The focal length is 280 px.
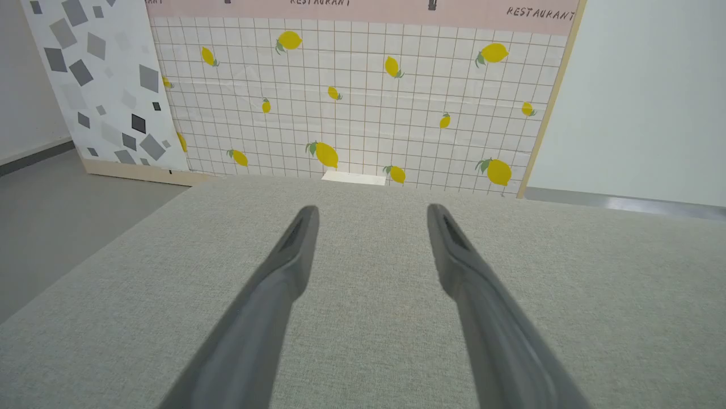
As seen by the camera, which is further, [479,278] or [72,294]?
[72,294]

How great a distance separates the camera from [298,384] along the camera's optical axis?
7.35 inches

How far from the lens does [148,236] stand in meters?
0.335

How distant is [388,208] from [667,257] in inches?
13.43

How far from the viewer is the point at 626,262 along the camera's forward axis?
0.300 meters

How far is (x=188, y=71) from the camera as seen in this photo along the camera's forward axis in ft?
3.013

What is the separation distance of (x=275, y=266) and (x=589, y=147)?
129.1cm

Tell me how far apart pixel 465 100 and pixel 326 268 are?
0.750 metres

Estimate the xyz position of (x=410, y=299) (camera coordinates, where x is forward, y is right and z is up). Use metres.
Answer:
(0.248, 0.044, -0.095)

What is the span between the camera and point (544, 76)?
30.48 inches

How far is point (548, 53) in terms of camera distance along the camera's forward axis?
0.747 meters

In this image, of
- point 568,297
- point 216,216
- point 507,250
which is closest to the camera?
point 568,297

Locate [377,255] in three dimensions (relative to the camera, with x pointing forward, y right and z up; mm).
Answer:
(298, 17, -67)

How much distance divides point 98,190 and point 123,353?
1.338 m

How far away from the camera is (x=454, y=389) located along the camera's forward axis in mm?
185

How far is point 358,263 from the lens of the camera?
0.288m

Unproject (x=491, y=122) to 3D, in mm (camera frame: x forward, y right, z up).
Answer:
(857, 403, 222)

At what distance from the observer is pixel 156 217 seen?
0.383 metres

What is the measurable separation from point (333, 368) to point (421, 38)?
0.831m

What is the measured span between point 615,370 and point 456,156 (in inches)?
31.02

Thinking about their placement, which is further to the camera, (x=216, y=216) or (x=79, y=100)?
(x=79, y=100)

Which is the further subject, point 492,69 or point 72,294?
point 492,69

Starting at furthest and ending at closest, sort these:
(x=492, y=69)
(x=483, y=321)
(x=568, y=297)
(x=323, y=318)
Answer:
(x=492, y=69) → (x=568, y=297) → (x=323, y=318) → (x=483, y=321)
